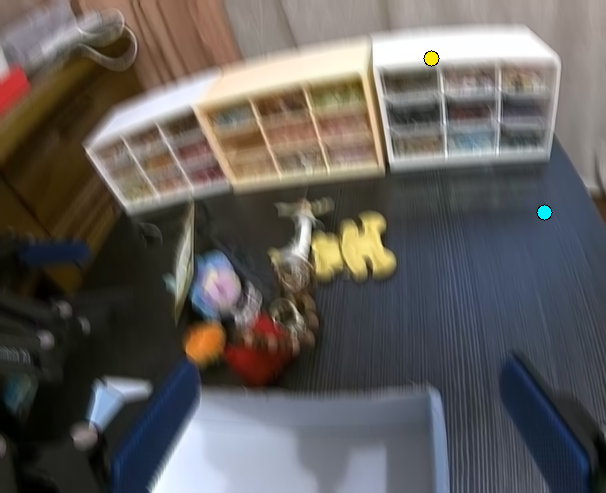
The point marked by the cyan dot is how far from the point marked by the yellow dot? 17.6 cm
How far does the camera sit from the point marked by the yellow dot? 28.9 cm
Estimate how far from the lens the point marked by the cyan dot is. 28.1 cm
